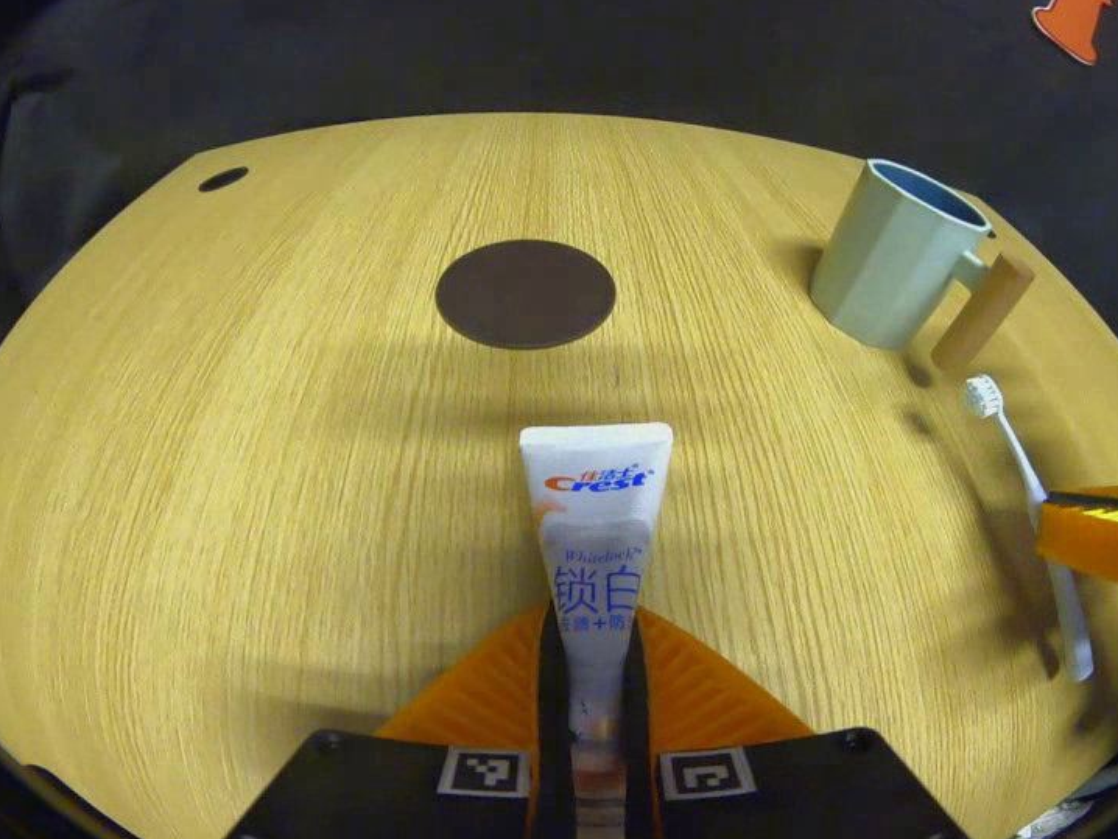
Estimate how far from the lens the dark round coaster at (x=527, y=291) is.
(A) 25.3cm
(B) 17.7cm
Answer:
A
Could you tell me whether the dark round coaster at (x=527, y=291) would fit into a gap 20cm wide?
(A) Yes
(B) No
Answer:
A
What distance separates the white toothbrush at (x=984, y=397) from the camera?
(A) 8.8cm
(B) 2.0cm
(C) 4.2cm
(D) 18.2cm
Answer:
D
